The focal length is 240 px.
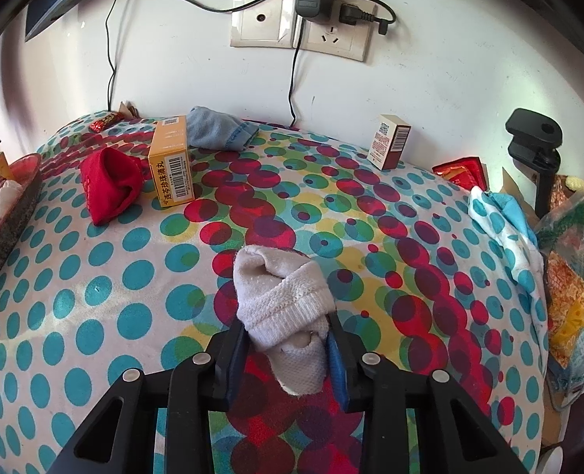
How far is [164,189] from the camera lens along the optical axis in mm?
167

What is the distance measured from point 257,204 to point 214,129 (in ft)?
0.390

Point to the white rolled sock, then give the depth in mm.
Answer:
[284,299], 95 mm

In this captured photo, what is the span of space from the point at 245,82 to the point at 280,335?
0.319 m

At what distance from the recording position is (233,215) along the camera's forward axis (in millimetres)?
181

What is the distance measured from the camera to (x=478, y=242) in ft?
0.652

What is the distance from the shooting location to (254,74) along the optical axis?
0.264m

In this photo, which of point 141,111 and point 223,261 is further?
point 141,111

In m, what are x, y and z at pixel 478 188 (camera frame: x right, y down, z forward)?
(0.220, -0.061, 0.216)

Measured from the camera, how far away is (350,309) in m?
0.137

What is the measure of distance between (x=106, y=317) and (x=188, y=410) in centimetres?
10.7

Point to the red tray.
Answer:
[6,221]

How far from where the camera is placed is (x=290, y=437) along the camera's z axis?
8.4 centimetres

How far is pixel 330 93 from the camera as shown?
0.263 m

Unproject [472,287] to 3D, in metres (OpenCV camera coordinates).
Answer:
(0.154, 0.040, 0.157)

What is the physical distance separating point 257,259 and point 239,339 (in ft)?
0.126

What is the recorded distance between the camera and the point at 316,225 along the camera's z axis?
0.183 meters

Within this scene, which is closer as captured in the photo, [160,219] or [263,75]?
[160,219]

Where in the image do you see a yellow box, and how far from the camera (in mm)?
(171, 166), 157 mm
